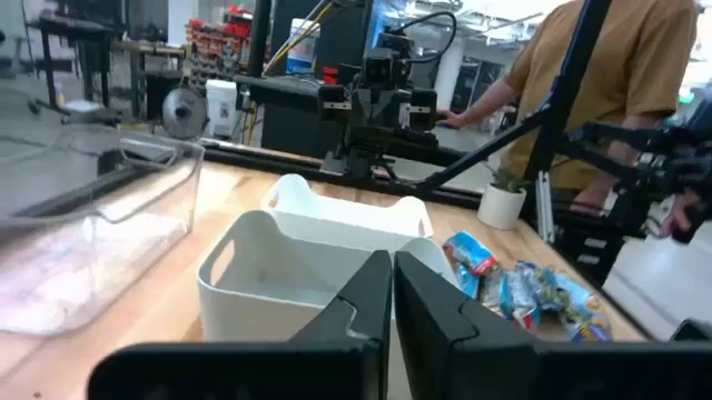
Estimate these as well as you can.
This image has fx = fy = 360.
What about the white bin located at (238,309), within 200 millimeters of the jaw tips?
yes
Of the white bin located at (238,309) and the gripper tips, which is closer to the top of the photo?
the gripper tips
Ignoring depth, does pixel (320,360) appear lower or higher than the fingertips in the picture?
lower
